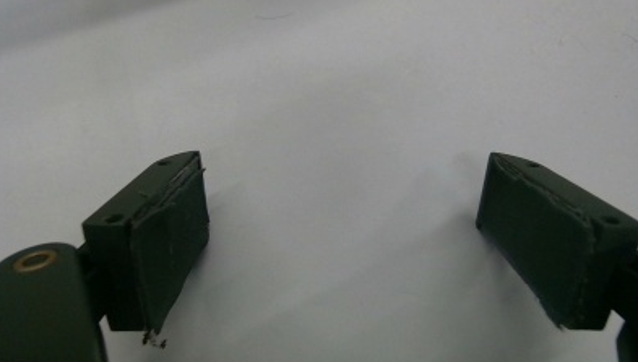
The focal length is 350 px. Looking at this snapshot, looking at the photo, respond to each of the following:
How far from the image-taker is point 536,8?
14.9cm

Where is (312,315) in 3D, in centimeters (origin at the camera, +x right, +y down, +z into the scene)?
(-0.2, 3.6, 9.5)

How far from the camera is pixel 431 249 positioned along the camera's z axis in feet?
0.338

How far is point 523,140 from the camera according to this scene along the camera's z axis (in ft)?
0.392

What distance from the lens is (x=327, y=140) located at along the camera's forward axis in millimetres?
119

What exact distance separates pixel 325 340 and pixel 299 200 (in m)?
0.040

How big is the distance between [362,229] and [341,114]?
0.042 metres

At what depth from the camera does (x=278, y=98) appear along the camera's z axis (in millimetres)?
127

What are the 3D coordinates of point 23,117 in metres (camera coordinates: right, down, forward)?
(-0.103, -0.022, 0.122)

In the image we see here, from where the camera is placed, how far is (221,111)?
0.406 ft

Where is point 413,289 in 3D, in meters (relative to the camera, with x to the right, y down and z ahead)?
(0.026, 0.030, 0.098)

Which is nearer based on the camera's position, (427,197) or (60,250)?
(60,250)

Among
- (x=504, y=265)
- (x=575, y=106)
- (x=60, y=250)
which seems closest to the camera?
(x=60, y=250)

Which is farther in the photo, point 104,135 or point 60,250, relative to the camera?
point 104,135

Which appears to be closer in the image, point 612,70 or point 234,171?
point 234,171

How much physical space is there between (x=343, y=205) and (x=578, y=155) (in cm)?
8.2

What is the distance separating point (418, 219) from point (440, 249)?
11 millimetres

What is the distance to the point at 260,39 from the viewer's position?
13.9 centimetres

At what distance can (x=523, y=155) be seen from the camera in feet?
0.384

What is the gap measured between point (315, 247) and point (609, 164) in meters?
0.101

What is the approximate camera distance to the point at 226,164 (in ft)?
0.376

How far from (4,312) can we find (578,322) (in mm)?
93

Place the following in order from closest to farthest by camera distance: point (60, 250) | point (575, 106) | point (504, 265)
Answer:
point (60, 250) < point (504, 265) < point (575, 106)
